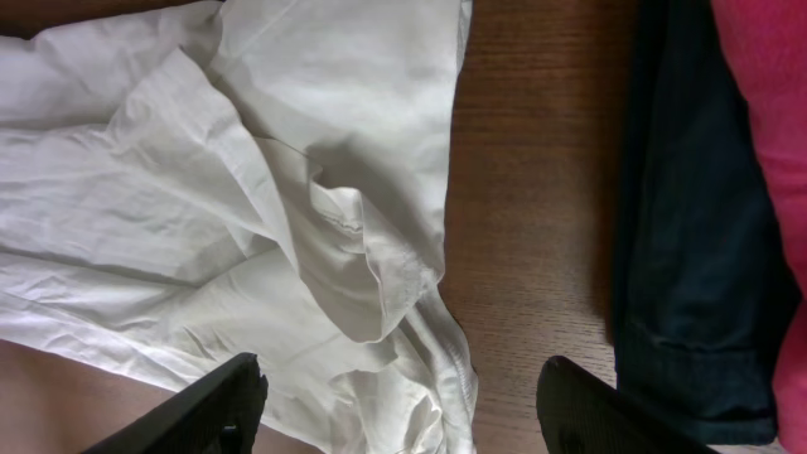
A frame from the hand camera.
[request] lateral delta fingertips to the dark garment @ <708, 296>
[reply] Right: 10.1cm
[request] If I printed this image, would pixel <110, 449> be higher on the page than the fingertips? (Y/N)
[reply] N
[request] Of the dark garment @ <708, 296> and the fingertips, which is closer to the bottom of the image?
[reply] The fingertips
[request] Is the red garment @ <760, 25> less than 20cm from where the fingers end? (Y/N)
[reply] Y
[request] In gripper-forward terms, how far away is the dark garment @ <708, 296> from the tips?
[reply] Roughly 4.0cm
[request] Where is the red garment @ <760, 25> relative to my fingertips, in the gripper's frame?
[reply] Right: 7.8cm; up: 7.4cm; forward: 2.7cm
